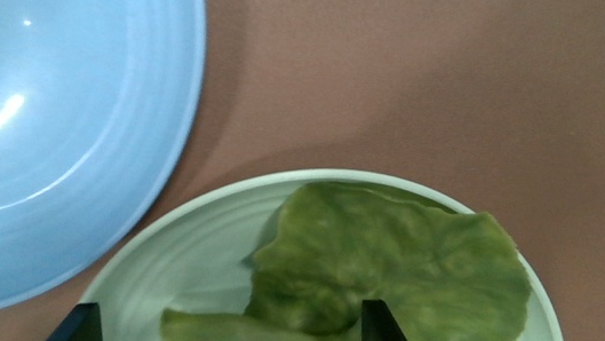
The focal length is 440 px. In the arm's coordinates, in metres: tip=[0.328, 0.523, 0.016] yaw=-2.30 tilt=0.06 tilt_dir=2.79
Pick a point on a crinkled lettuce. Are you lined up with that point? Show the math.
Crinkled lettuce: pixel (352, 242)
Where the gripper would land: (233, 294)
Error right in the image ≈ 0.045 m
Error up in the image ≈ 0.024 m
Image right, in the arm's axes = (cos(yaw), sin(yaw)) = (cos(-2.30), sin(-2.30)) = (-0.666, -0.746)
Image up, in the arm's axes = (-sin(yaw), cos(yaw)) = (0.746, -0.666)
Move = error right · image right + error up · image up = 0.045 · (-0.666, -0.746) + 0.024 · (0.746, -0.666) = (-0.012, -0.050) m
New position = tip + move = (0.328, 0.523) + (-0.012, -0.050) = (0.316, 0.473) m
Distance to move = √((-0.012)² + (-0.050)²) = 0.051 m
Lined up (within 0.02 m)? 0.051 ≥ 0.02, so no
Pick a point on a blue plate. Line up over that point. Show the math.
Blue plate: pixel (49, 21)
Where the gripper would land: (233, 294)
Error right in the image ≈ -0.064 m
Error up in the image ≈ 0.105 m
Image right, in the arm's axes = (cos(yaw), sin(yaw)) = (cos(-2.30), sin(-2.30)) = (-0.666, -0.746)
Image up, in the arm's axes = (-sin(yaw), cos(yaw)) = (0.746, -0.666)
Move = error right · image right + error up · image up = -0.064 · (-0.666, -0.746) + 0.105 · (0.746, -0.666) = (0.121, -0.022) m
New position = tip + move = (0.328, 0.523) + (0.121, -0.022) = (0.449, 0.501) m
Distance to move = √(0.121² + (-0.022)²) = 0.123 m
Lined up to begin with (within 0.02 m)? 0.123 ≥ 0.02, so no
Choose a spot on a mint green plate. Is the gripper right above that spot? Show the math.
Mint green plate: pixel (182, 263)
Where the gripper would land: (233, 294)
Error right in the image ≈ -0.019 m
Error up in the image ≈ 0.015 m
Image right, in the arm's axes = (cos(yaw), sin(yaw)) = (cos(-2.30), sin(-2.30)) = (-0.666, -0.746)
Image up, in the arm's axes = (-sin(yaw), cos(yaw)) = (0.746, -0.666)
Move = error right · image right + error up · image up = -0.019 · (-0.666, -0.746) + 0.015 · (0.746, -0.666) = (0.024, 0.004) m
New position = tip + move = (0.328, 0.523) + (0.024, 0.004) = (0.352, 0.527) m
Distance to move = √(0.024² + 0.004²) = 0.024 m
Lined up (within 0.02 m)? 0.024 ≥ 0.02, so no
